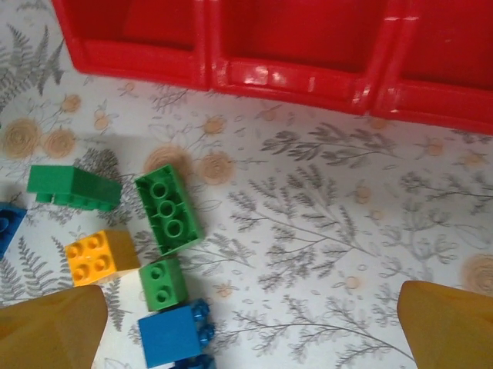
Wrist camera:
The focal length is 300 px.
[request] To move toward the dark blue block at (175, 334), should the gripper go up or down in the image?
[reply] Down
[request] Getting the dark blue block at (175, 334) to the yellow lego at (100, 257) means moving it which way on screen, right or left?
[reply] Left
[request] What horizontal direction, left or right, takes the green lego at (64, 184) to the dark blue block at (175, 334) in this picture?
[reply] Right
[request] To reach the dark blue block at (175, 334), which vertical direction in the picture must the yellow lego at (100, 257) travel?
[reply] Down
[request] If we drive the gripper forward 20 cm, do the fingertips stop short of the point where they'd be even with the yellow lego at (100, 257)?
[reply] No
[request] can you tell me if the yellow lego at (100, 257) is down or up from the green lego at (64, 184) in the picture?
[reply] Down
